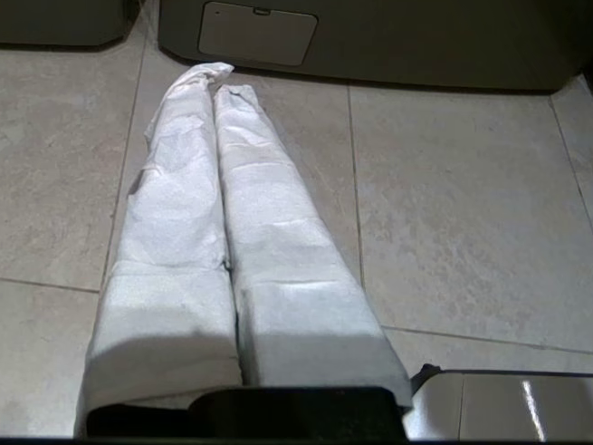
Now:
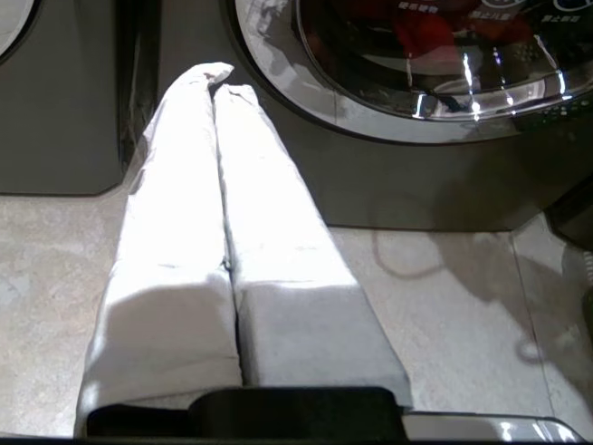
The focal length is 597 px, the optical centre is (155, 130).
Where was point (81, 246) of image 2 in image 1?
[80, 98]
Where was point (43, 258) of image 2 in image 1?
[38, 109]
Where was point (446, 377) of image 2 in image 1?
[485, 232]
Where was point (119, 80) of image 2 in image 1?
out of view
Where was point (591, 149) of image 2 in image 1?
out of view
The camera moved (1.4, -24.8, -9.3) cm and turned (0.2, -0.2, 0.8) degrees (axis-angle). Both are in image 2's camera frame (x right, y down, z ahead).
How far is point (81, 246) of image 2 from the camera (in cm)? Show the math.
Same point in image 1: (80, 98)
Lens distortion: small
With the camera's turn undone = (80, 98) rotated by (-0.2, 0.2, -0.8) degrees = (82, 101)
Shift in y = 101 - 246 = -145 px
Pixels from centre = 101 - 130 = -29 px
Depth = (focal length × move down - pixels from centre × move ahead) / shift = (597 × (-24.8) - (-29) × (-9.3)) / (-145) = (-14805.6 - 269.7) / (-145) = -15075.3 / (-145) = 104.0 cm
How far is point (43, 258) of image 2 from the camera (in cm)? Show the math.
Same point in image 1: (38, 109)
Lens distortion: small
With the camera's turn undone = (38, 109) rotated by (-0.2, 0.2, -0.8) degrees = (40, 113)
Shift in y = 113 - 258 = -145 px
Pixels from centre = 113 - 130 = -17 px
Depth = (focal length × move down - pixels from centre × move ahead) / shift = (597 × (-24.8) - (-17) × (-9.3)) / (-145) = (-14805.6 - 158.1) / (-145) = -14963.7 / (-145) = 103.2 cm
